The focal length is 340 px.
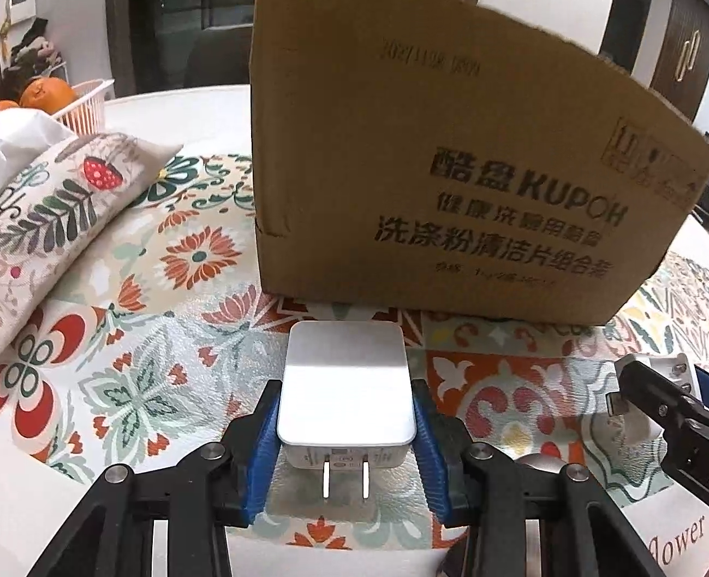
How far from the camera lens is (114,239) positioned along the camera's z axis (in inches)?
7.88

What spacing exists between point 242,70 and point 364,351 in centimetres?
63.5

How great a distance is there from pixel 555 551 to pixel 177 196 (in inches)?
11.82

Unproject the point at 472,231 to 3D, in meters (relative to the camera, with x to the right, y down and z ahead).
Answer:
(0.051, -0.025, 0.138)

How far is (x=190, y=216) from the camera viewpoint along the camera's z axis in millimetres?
223

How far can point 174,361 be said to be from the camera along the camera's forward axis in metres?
0.15

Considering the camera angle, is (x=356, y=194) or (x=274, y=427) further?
(x=356, y=194)

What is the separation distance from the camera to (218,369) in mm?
149

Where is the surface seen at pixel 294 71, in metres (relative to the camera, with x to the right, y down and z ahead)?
(-0.019, -0.070, 0.091)

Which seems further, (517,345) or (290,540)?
(517,345)

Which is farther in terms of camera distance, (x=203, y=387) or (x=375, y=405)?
(x=203, y=387)

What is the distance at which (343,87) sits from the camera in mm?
95

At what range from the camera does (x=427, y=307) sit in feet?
0.58

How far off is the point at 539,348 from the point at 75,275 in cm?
30.9

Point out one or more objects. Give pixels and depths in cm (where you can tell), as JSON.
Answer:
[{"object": "box", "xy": [437, 162], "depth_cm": 11.4}, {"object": "charger", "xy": [347, 397], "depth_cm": 9.9}, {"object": "tissue pouch", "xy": [49, 228]}]

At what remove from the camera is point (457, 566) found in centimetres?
9.2

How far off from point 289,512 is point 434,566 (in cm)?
6.4

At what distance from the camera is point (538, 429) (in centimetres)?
14.4
